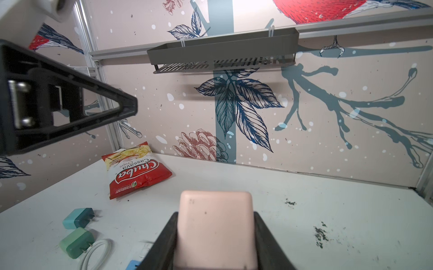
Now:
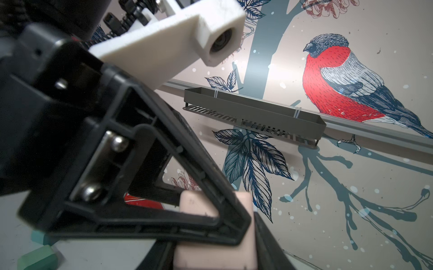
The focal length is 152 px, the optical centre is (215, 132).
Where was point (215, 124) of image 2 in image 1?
[195, 79]
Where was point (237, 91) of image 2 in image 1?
[206, 33]
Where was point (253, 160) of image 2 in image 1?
[242, 102]
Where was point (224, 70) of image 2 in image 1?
[185, 14]
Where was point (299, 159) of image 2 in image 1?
[285, 84]
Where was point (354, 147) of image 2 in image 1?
[338, 51]
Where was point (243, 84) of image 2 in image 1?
[209, 24]
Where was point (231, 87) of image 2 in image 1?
[198, 31]
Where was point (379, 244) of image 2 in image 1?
[371, 136]
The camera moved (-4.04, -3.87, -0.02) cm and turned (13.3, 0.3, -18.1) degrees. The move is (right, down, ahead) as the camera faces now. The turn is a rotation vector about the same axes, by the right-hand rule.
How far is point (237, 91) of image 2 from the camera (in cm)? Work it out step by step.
In image 1: (206, 33)
Lens distortion: small, but non-square pixels can throw off triangulation
Estimated depth ≈ 59.2 cm
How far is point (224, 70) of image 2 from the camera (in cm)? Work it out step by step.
In image 1: (185, 14)
Lens distortion: small, but non-square pixels can throw off triangulation
Estimated depth ≈ 61.0 cm
